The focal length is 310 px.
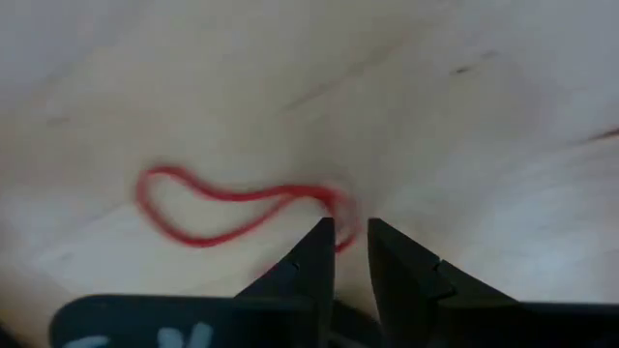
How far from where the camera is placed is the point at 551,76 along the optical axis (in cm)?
8.6

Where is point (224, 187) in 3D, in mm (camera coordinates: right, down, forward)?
(-31, 4, 111)

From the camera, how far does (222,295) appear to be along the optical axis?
136 millimetres

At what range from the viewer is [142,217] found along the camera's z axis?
0.121m

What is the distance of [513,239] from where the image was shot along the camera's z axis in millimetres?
111

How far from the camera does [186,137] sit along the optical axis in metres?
0.104

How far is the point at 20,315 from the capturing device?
0.155 m

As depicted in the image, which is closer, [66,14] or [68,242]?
[66,14]

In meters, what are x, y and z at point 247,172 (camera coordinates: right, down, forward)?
(-0.022, -0.002, 0.108)

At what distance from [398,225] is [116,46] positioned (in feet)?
0.354

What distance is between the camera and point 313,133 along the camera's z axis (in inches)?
3.93

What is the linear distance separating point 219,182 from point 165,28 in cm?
5.0

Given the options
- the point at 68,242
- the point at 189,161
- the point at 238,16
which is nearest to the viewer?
the point at 238,16

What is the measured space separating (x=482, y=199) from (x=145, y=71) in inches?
4.57

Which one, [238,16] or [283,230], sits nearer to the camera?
[238,16]

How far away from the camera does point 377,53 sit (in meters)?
0.088

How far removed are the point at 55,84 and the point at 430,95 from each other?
118 millimetres
